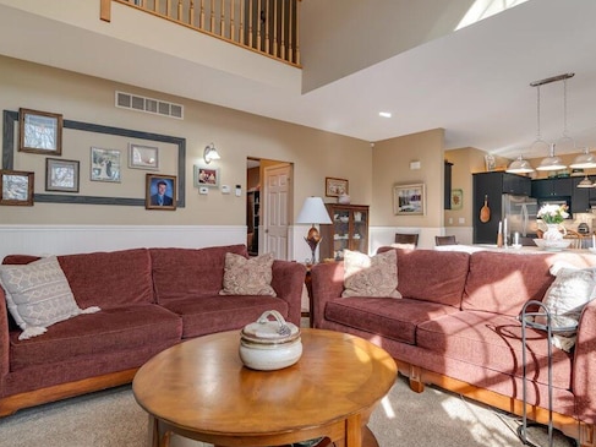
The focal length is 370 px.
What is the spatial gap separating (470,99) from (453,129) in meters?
1.43

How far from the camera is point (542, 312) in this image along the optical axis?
2.02 metres

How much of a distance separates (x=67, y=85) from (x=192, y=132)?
1.38 m

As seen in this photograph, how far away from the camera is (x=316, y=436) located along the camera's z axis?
1.14m

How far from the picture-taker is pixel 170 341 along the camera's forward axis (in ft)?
8.38

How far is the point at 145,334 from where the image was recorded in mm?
2439

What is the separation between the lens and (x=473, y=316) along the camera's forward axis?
93.2 inches

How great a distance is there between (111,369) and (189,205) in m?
2.85

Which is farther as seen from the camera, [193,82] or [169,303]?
[193,82]

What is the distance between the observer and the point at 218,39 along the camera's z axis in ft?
12.8

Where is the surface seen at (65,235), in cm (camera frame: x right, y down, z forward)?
(-246, 13, 415)

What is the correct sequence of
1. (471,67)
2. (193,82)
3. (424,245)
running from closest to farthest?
1. (471,67)
2. (193,82)
3. (424,245)

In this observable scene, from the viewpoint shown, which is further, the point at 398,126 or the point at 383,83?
the point at 398,126

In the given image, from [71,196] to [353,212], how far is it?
4.02 m

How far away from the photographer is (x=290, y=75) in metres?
4.46

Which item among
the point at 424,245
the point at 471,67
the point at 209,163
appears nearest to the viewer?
the point at 471,67

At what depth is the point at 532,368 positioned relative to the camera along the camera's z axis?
177 cm

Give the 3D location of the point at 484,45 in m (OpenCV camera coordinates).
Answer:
(1.66, -1.58, 3.12)

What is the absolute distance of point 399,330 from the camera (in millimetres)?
2416

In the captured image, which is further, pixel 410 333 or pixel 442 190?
pixel 442 190

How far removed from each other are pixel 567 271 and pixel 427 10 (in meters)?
2.49

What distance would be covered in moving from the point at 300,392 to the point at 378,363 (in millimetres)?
417

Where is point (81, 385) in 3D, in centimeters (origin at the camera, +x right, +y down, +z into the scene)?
(-125, 94, 225)
